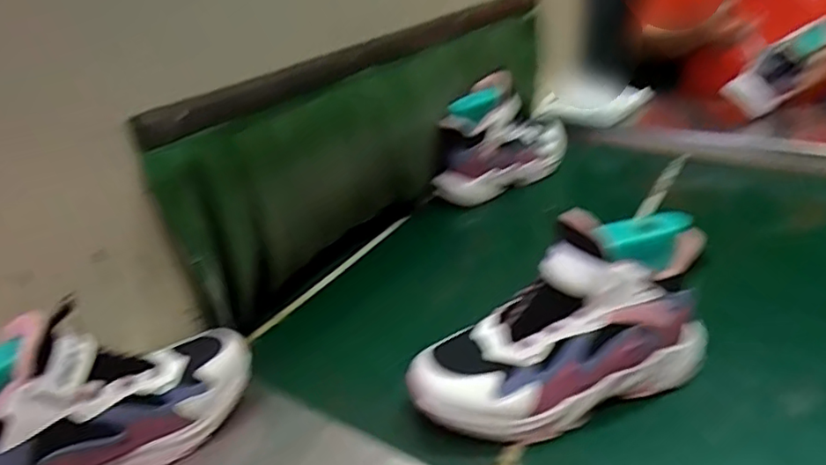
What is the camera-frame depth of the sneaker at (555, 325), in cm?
50.3
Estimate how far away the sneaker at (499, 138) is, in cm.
89.9
